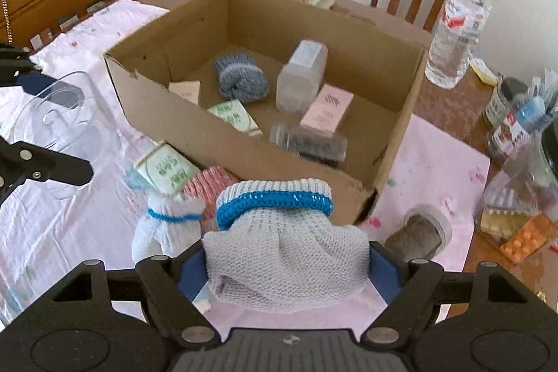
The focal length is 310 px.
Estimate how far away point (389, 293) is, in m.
0.10
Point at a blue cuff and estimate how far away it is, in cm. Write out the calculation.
Pixel: (274, 202)
Endpoints: (216, 213), (329, 197)
Span in the image = sqrt((329 - 216)**2 + (213 - 197)**2) = 114 px
Actual span ~ 5.2 cm
Depth = focal length * actual span / span in the image = 310 * 5.2 / 114 = 14.1 cm
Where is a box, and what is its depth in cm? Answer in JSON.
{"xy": [402, 81], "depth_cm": 36.0}
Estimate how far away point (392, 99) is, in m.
0.39
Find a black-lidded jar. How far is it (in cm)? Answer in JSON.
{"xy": [554, 190], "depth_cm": 21.5}
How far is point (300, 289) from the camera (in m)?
0.11
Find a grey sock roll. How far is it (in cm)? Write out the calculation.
Pixel: (241, 79)
Endpoints: (218, 84), (263, 72)
Span in the image = sqrt((263 - 218)**2 + (84 - 72)**2) = 47 px
Actual span ~ 5.6 cm
Depth = focal length * actual span / span in the image = 310 * 5.6 / 47 = 36.9 cm
